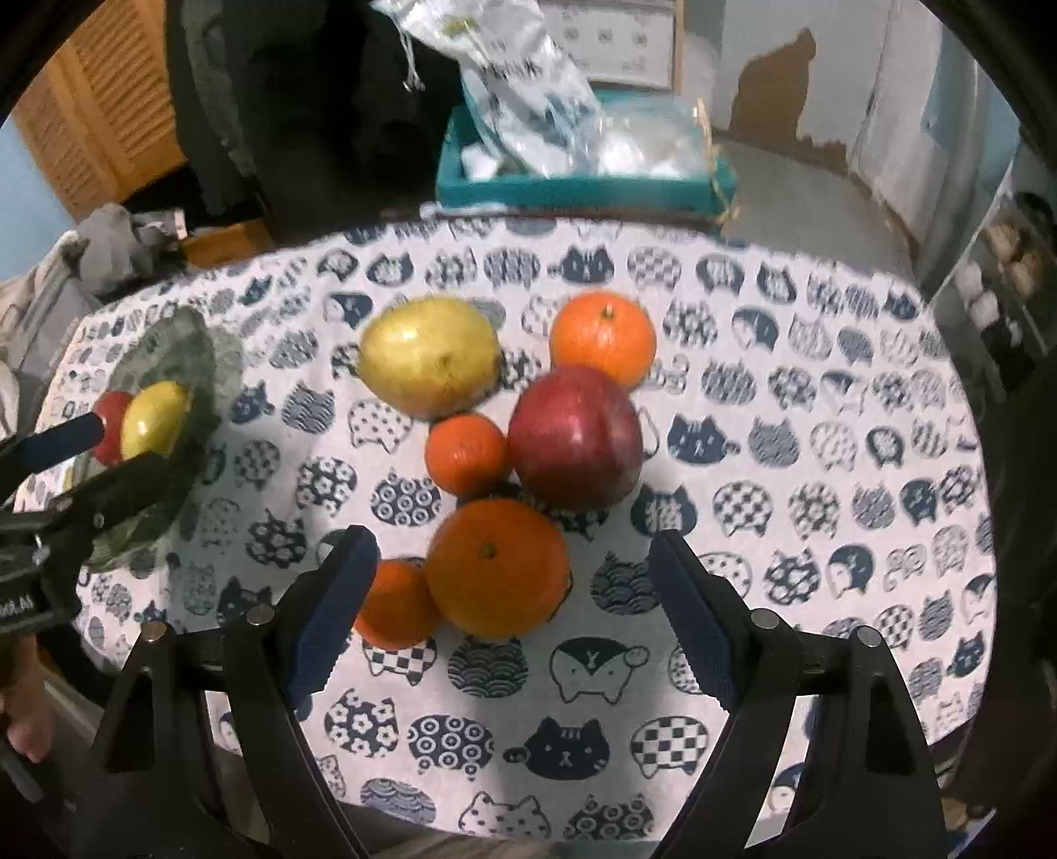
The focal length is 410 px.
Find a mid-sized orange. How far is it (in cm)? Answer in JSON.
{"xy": [603, 337], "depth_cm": 20.9}
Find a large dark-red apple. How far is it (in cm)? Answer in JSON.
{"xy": [577, 438], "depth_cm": 17.5}
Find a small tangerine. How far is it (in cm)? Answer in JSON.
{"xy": [466, 454], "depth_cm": 19.9}
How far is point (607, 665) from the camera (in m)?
0.175
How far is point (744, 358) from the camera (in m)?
0.250
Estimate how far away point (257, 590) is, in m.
0.190
